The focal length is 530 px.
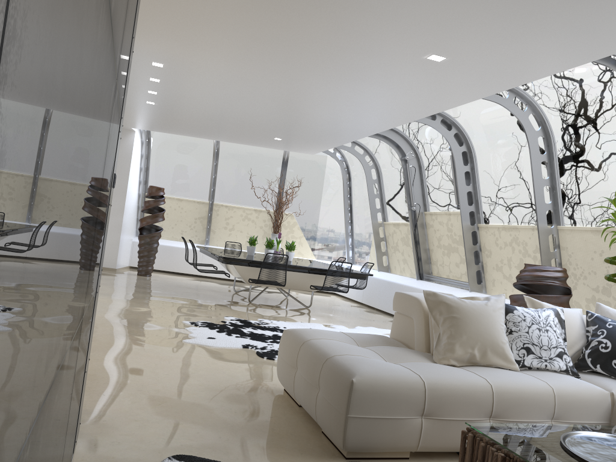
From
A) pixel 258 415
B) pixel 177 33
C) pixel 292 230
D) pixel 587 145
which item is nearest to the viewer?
pixel 258 415

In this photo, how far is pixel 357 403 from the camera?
9.33ft

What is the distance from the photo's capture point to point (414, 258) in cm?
935

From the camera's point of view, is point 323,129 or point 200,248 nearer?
point 323,129

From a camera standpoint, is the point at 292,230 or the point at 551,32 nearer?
the point at 551,32

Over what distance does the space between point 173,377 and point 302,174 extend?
8.57 m

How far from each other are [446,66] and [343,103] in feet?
6.40

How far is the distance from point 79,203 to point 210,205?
11.3 m

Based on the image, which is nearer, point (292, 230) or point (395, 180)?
point (395, 180)

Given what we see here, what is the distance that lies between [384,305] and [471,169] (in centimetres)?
319

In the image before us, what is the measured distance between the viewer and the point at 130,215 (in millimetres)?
11473

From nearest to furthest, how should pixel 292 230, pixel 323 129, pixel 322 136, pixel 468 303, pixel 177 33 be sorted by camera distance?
pixel 468 303, pixel 177 33, pixel 323 129, pixel 322 136, pixel 292 230

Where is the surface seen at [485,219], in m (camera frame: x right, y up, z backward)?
(2.60, 0.16, -7.80)

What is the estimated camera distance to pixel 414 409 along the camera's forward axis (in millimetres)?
2953

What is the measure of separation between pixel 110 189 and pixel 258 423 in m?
1.69

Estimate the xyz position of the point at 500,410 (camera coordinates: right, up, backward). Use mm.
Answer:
(1129, -1055, -3134)

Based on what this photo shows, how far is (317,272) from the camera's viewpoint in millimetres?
8270

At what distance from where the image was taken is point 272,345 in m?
5.61

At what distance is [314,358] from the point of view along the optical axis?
134 inches

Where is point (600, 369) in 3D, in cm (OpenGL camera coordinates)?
(204, -96, -372)

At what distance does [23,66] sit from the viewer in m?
0.43

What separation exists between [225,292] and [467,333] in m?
6.80

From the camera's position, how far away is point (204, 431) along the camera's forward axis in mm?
3046
